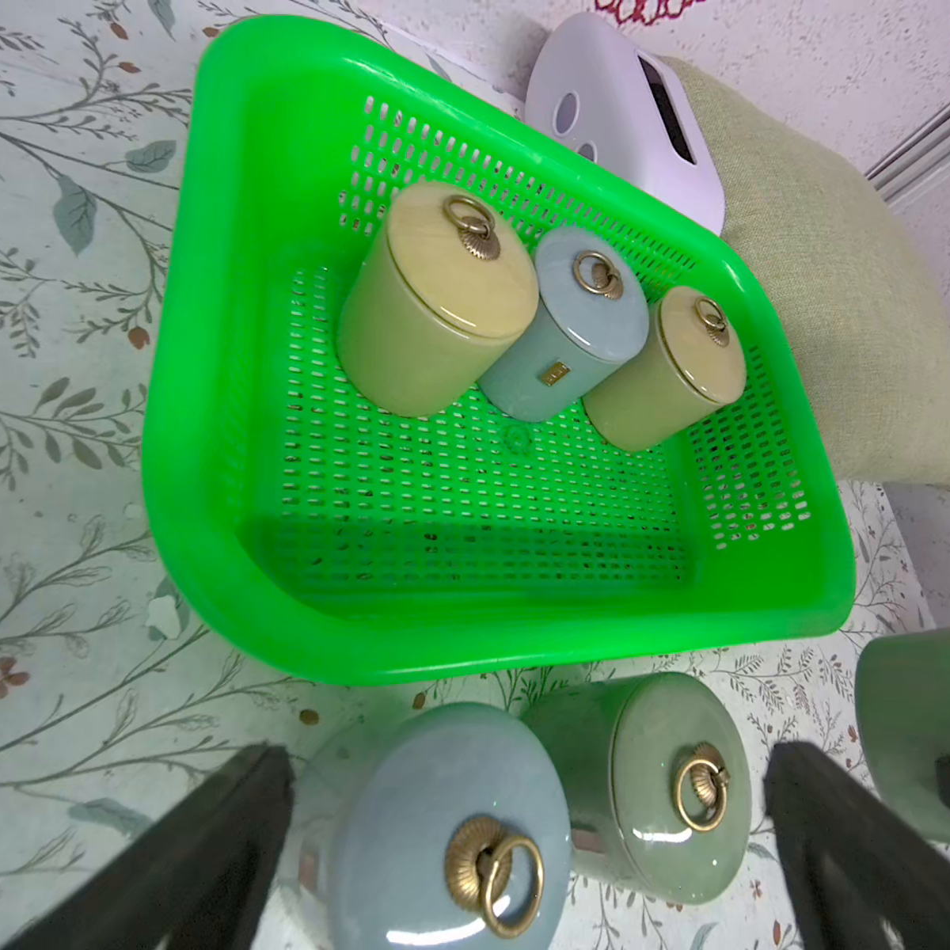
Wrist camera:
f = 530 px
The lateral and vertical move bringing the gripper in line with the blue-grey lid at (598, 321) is three centimetres right and three centimetres up.
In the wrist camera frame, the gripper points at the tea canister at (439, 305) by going up.
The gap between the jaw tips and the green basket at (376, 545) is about nineteen centimetres.
